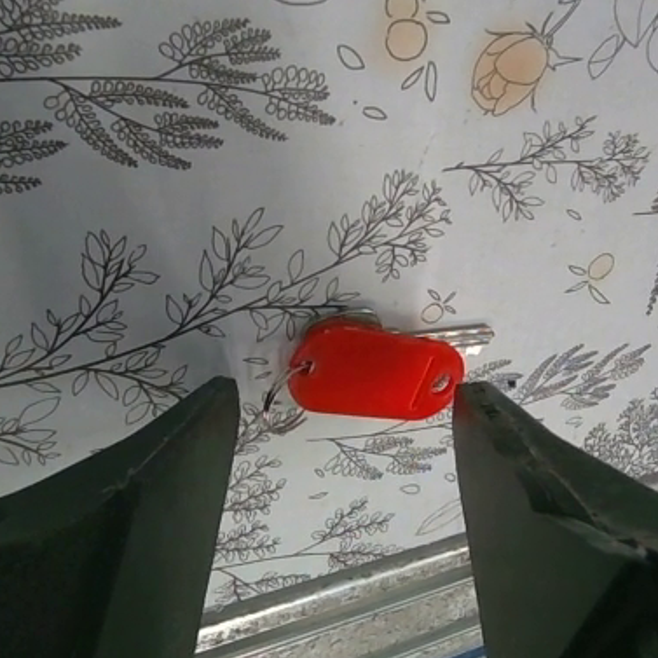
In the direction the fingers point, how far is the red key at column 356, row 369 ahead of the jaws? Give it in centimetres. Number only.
0.7
